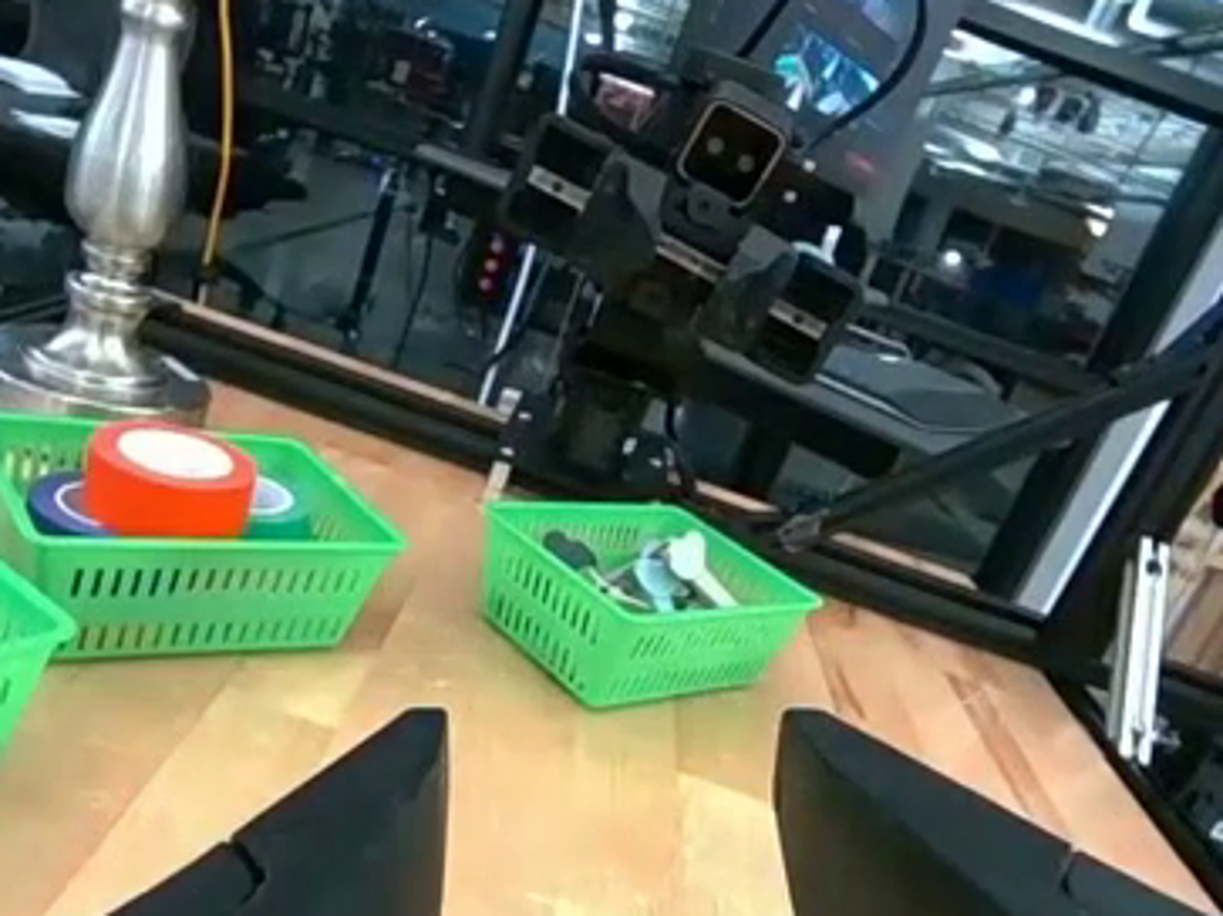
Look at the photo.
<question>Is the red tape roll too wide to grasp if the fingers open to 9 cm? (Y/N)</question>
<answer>N</answer>
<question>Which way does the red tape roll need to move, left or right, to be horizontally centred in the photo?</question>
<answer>right</answer>
